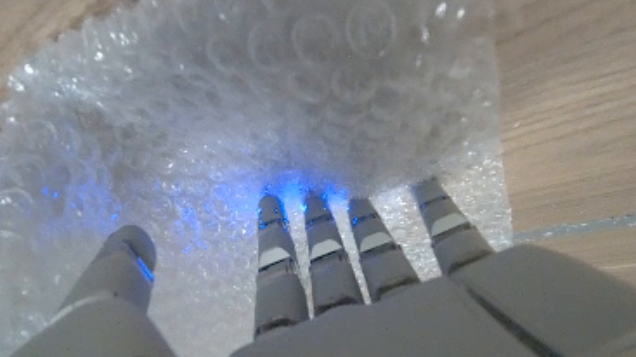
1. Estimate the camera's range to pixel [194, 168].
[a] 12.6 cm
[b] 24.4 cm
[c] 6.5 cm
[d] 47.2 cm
a
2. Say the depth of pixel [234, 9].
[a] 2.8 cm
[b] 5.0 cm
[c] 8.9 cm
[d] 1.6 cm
c
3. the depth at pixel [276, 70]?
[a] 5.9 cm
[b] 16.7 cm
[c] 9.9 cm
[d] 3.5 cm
c
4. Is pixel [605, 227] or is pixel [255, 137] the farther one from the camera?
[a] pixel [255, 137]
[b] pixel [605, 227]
b
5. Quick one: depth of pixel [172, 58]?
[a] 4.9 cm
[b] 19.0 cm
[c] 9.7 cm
c
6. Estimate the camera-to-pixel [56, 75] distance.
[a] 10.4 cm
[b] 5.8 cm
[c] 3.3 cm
a
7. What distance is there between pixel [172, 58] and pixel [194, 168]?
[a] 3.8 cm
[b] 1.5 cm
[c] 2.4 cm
a
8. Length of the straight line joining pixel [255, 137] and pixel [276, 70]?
2.3 cm
